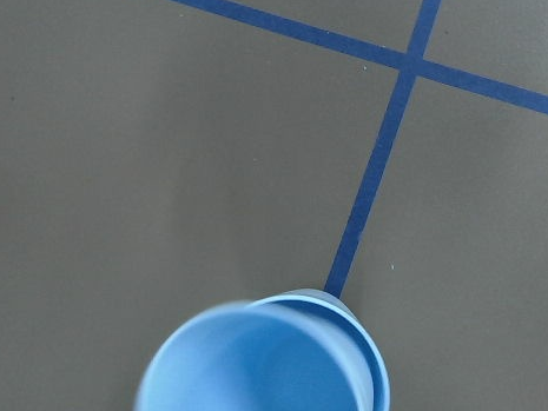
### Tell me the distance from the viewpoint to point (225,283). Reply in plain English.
Its depth is about 317 mm.

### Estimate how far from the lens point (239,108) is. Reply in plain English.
It's 320 mm away.

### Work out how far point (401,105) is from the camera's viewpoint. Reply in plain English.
It's 303 mm away.

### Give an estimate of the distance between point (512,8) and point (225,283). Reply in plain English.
Close to 226 mm.

